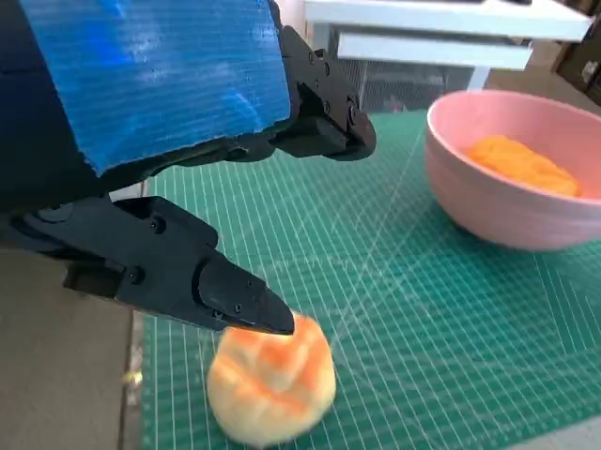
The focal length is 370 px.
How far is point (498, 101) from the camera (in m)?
0.389
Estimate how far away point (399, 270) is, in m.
0.322
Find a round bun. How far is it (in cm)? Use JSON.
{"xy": [270, 379], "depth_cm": 19.6}
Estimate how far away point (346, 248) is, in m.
0.337
